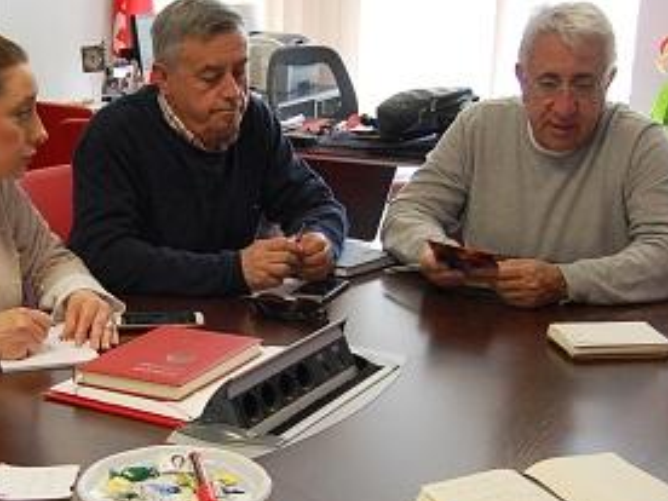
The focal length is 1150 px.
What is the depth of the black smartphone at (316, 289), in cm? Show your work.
Opposite edges: (288, 296), (350, 285)
Real span parallel to the image plane ≈ 13.1 cm
Apparent span = √((350 − 288)² + (296 − 285)²) = 63 px
Depth = focal length × real span / apparent span = 1150 × 13.1 / 63 = 239.1 cm
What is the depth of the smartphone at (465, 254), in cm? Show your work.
Opposite edges: (428, 246), (499, 263)
Real span parallel to the image plane ≈ 14.9 cm
Apparent span = √((499 − 428)² + (263 − 246)²) = 73 px
Depth = focal length × real span / apparent span = 1150 × 14.9 / 73 = 234.7 cm
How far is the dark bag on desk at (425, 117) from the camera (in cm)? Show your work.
Opposite edges: (374, 116), (476, 99)
Real span parallel to the image plane ≈ 33.4 cm
Apparent span = √((476 − 374)² + (116 − 99)²) = 103 px
Depth = focal length × real span / apparent span = 1150 × 33.4 / 103 = 372.9 cm
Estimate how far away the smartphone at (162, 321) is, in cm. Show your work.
Opposite edges: (119, 321), (204, 318)
Real span parallel to the image plane ≈ 15.8 cm
Apparent span = √((204 − 119)² + (321 − 318)²) = 85 px
Depth = focal length × real span / apparent span = 1150 × 15.8 / 85 = 213.8 cm
